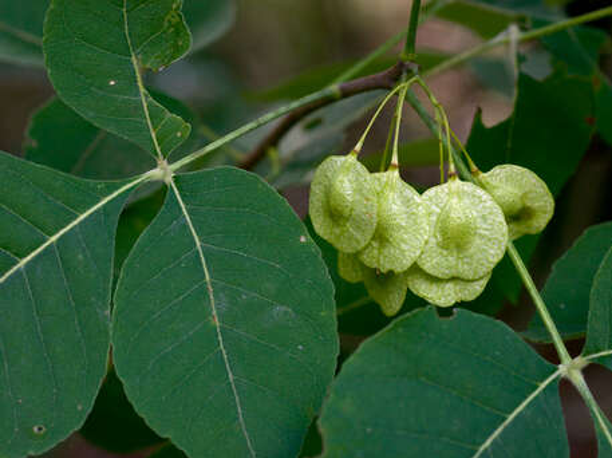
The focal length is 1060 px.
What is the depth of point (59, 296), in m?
0.207
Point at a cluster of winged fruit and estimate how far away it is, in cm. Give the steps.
Pixel: (422, 229)
Endpoints: (318, 229), (545, 224)
Size in pixels = √((545 − 318)² + (229 − 224)²) = 227 px
Actual size ≈ 4.7 cm
Depth = focal length × actual size ÷ size in pixels = 1060 × 4.7 ÷ 227 = 21.9 cm
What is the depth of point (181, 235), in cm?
21.2
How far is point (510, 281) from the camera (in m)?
0.258
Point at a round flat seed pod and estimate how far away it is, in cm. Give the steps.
Pixel: (395, 225)
Endpoints: (393, 271), (398, 172)
Size in pixels = √((398 − 393)² + (271 − 172)²) = 99 px
Actual size ≈ 2.0 cm
Depth = focal length × actual size ÷ size in pixels = 1060 × 2.0 ÷ 99 = 21.4 cm
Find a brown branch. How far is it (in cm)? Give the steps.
Pixel: (331, 98)
Endpoints: (237, 164), (409, 62)
Size in pixels = √((409 − 237)² + (164 − 62)²) = 200 px
Actual size ≈ 4.5 cm
Depth = focal length × actual size ÷ size in pixels = 1060 × 4.5 ÷ 200 = 23.9 cm
